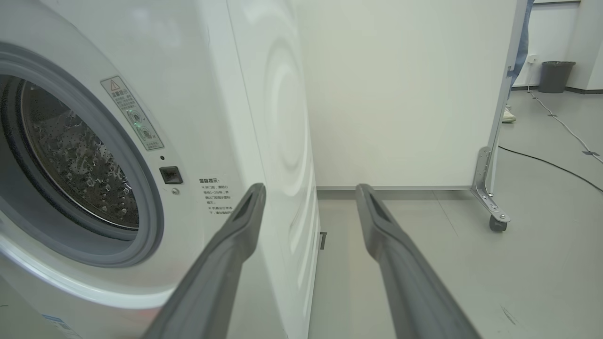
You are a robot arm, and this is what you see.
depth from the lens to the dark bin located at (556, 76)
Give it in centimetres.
209.4 centimetres.
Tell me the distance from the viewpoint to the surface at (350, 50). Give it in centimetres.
67.5 centimetres.
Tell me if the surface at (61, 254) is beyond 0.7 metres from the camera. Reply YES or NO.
NO.
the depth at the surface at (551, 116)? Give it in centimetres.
153.7 centimetres.
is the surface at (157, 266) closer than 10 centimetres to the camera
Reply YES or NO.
NO.
